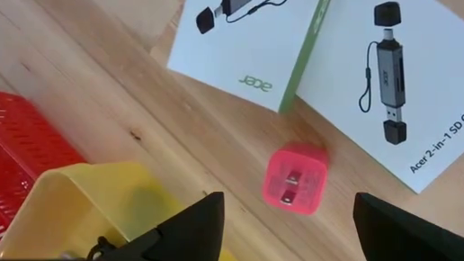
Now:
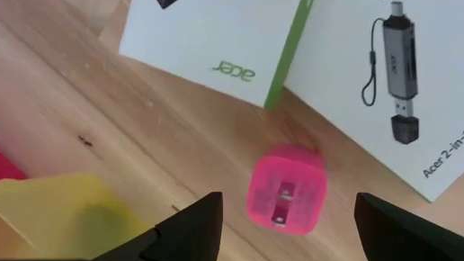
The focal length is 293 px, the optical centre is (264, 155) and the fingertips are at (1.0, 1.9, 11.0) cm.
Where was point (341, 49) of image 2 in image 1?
[342, 66]
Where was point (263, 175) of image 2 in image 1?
[276, 166]
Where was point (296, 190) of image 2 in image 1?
[302, 177]
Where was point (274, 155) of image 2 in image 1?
[286, 150]
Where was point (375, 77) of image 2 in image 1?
[370, 89]
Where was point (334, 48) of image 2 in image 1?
[336, 65]
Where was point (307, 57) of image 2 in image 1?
[315, 72]
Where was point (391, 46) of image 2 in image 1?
[383, 63]
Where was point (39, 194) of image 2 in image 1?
[104, 176]
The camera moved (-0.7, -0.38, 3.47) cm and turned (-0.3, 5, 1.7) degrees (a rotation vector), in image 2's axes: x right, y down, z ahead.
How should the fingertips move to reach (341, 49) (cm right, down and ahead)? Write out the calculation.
In image 1: (342, 66)
Lens distortion: small
Without the rotation = (342, 66) rotated by (0.3, -5, -1.7) degrees = (313, 64)
Disparity in x = 313 - 341 = -28 px
Pixels from centre = 313 - 264 = 49 px
Depth = (focal length × move right - pixels from centre × move ahead) / disparity = (293 × (-0.7) - 49 × 3.47) / (-28) = (-205.1 - 170.03) / (-28) = -375.13 / (-28) = 13.4 cm
Right of the camera = (x - centre x) × depth / focal length = (341 - 264) × 13.4 / 293 = 3.5 cm
Down from the camera = (y - centre y) × depth / focal length = (49 - 155) × 13.4 / 293 = -4.8 cm
Offset = (right, down, depth) - fingertips = (3.5, -4.8, 13.4) - (1.0, 1.9, 11.0) = (2.5, -6.7, 2.4) cm
If I closed now, would that point be between the fingertips? no
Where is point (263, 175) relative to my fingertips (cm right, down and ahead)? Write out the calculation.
In image 1: (276, 166)
Lens distortion: small
Without the rotation = (276, 166) rotated by (0.3, -5, -1.7) degrees = (251, 164)
Disparity in x = 251 - 263 = -12 px
Pixels from centre = 251 - 264 = -13 px
Depth = (focal length × move right - pixels from centre × move ahead) / disparity = (293 × (-0.7) - (-13) × 3.47) / (-12) = (-205.1 - (-45.11)) / (-12) = -159.99 / (-12) = 13.3 cm
Right of the camera = (x - centre x) × depth / focal length = (263 - 264) × 13.3 / 293 = 0.0 cm
Down from the camera = (y - centre y) × depth / focal length = (175 - 155) × 13.3 / 293 = 0.9 cm
Offset = (right, down, depth) - fingertips = (0.0, 0.9, 13.3) - (1.0, 1.9, 11.0) = (-1.0, -1.0, 2.3) cm
If I closed now, would that point be between the fingertips? no
